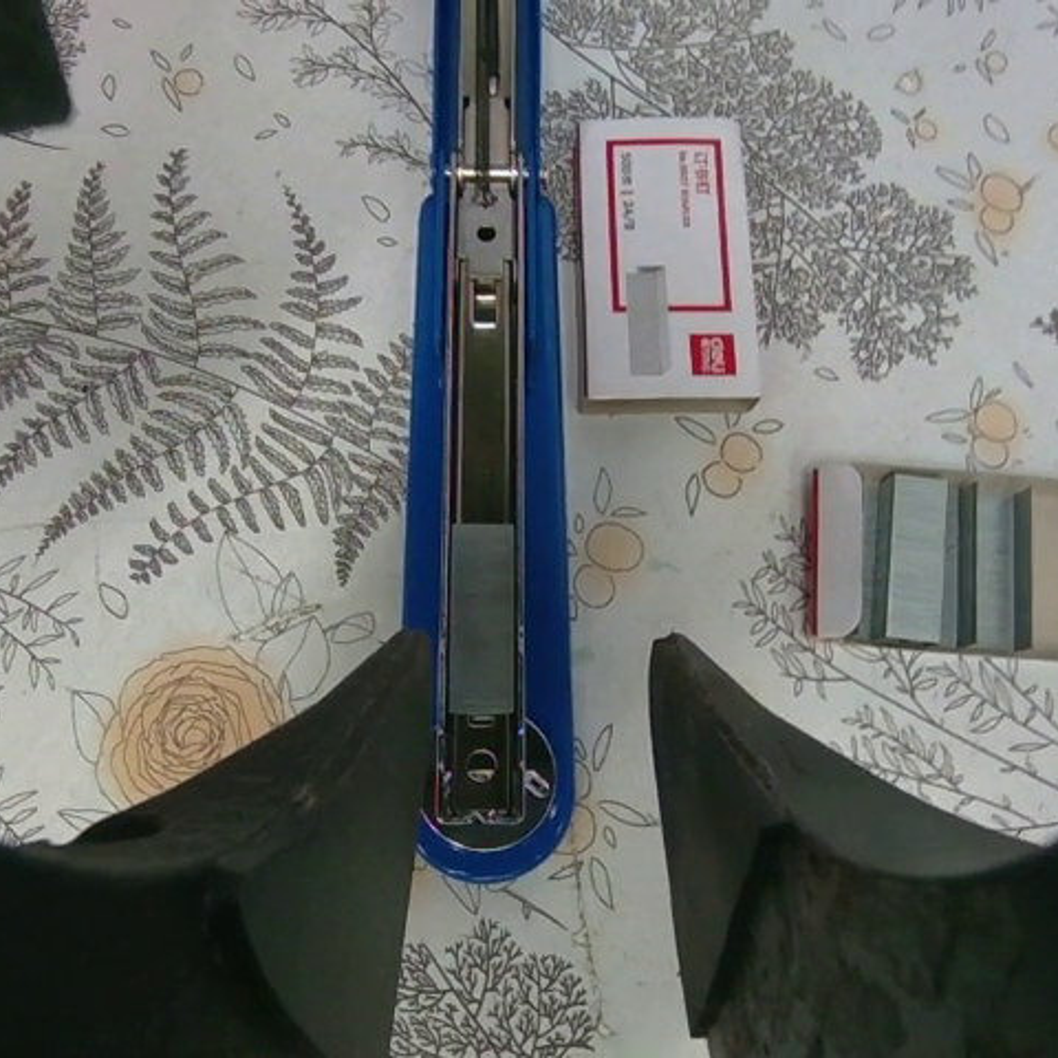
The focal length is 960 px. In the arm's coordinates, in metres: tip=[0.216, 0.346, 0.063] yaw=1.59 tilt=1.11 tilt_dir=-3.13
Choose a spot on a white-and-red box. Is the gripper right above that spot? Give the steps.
White-and-red box: pixel (668, 287)
Spot straight below the gripper: (538, 680)
Gap right in the image ≈ 0.029 m
Gap up in the image ≈ 0.087 m
Image right, in the arm's axes = (cos(yaw), sin(yaw)) = (cos(1.59), sin(1.59)) = (-0.019, 1.000)
Image up, in the arm's axes = (-sin(yaw), cos(yaw)) = (-1.000, -0.019)
Move = gap right * image right + gap up * image up = 0.029 * (-0.019, 1.000) + 0.087 * (-1.000, -0.019) = (-0.088, 0.027) m
Target = tip + move = (0.216, 0.346) + (-0.088, 0.027) = (0.128, 0.373) m
Distance to move = sqrt((-0.088)^2 + 0.027^2) = 0.092 m
Lined up (within 0.02 m)? 0.092 >= 0.02, so no
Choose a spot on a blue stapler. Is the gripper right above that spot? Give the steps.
Blue stapler: pixel (486, 494)
Spot straight below the gripper: (538, 680)
Gap right in the image ≈ -0.010 m
Gap up in the image ≈ 0.034 m
Image right, in the arm's axes = (cos(yaw), sin(yaw)) = (cos(1.59), sin(1.59)) = (-0.019, 1.000)
Image up, in the arm's axes = (-sin(yaw), cos(yaw)) = (-1.000, -0.019)
Move = gap right * image right + gap up * image up = -0.010 * (-0.019, 1.000) + 0.034 * (-1.000, -0.019) = (-0.034, -0.011) m
Target = tip + move = (0.216, 0.346) + (-0.034, -0.011) = (0.182, 0.335) m
Distance to move = sqrt((-0.034)^2 + (-0.011)^2) = 0.036 m
Lined up (within 0.02 m)? 0.036 >= 0.02, so no
